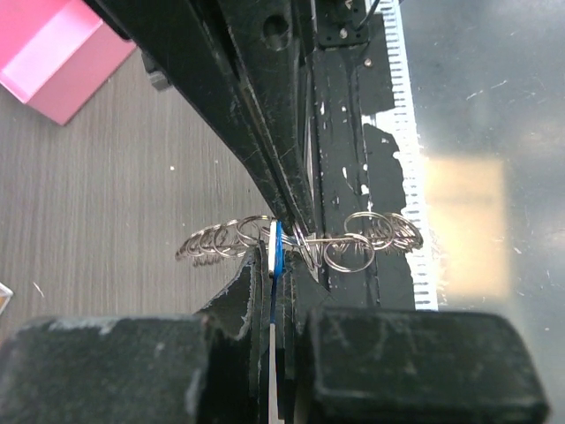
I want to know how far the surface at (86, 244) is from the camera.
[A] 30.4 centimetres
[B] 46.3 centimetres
[B] 46.3 centimetres
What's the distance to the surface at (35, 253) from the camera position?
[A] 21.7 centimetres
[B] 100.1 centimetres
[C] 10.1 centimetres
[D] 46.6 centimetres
[D] 46.6 centimetres
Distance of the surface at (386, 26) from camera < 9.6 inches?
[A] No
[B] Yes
[A] No
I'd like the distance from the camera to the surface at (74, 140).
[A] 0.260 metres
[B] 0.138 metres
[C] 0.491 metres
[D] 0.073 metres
[C] 0.491 metres
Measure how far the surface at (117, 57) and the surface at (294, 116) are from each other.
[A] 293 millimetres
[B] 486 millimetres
[B] 486 millimetres
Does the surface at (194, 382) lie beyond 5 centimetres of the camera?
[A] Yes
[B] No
[B] No
